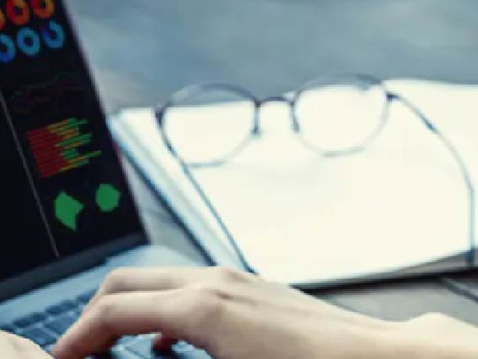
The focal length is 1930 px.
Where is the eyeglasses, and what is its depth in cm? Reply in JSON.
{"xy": [310, 121], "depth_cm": 104.4}
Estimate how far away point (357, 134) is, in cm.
103.0
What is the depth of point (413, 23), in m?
1.242
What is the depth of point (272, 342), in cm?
76.4
